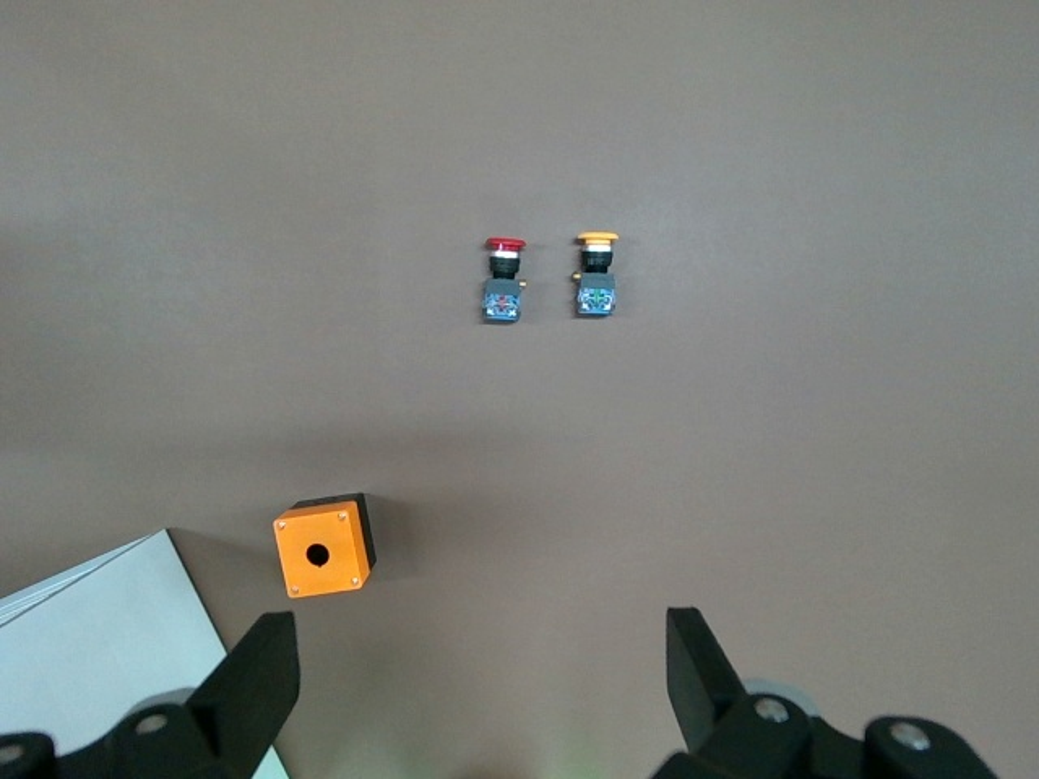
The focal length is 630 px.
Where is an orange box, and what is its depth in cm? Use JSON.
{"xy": [327, 550], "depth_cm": 59.7}
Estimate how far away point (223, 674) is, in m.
0.118
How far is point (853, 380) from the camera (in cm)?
62.9
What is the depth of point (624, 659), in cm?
66.7
